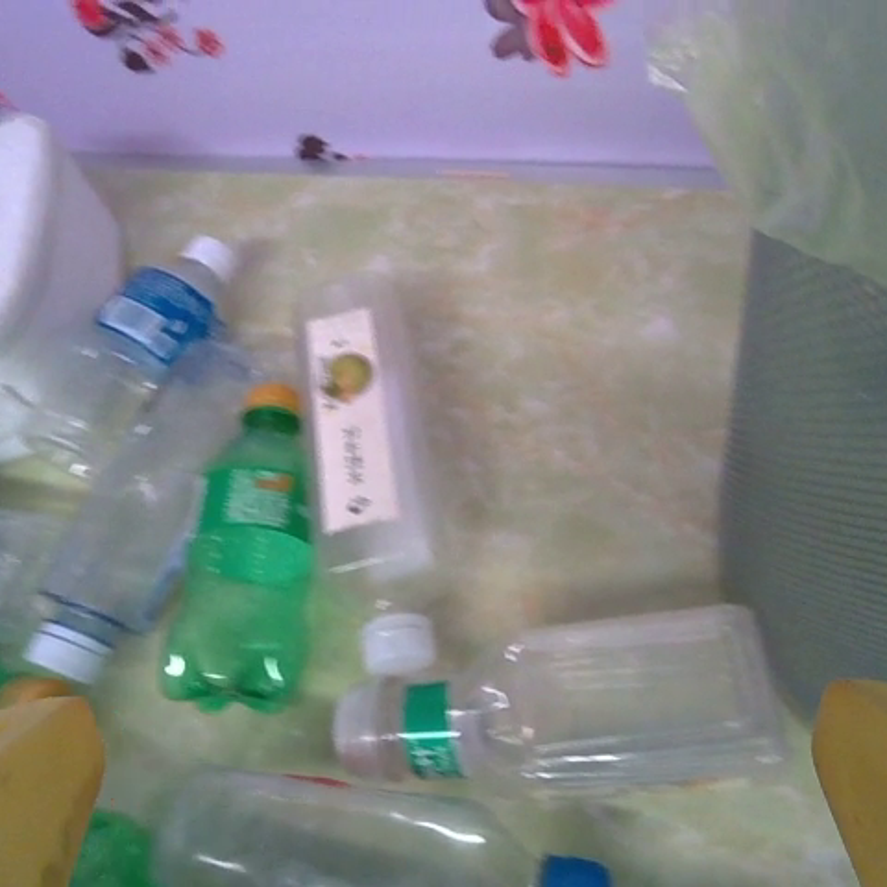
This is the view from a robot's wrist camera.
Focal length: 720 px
right or left: gripper position relative to the orange cap at [278, 396] in the photo?
1: left
2: right
-> 2
Would the fingertips move past the blue label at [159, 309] with the gripper advancing 0.26 meters?
1: No
2: Yes
-> 1
For the gripper to line itself up with the green bottle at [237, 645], does it need to move left or right?
1: right
2: left
-> 2
Tell me: which way should the gripper move sideways to avoid the blue label, left or right?
1: left
2: right
-> 2
In the wrist camera image, which vertical direction is the blue label from the green bottle? Choose down or up.
1: up
2: down
-> 1
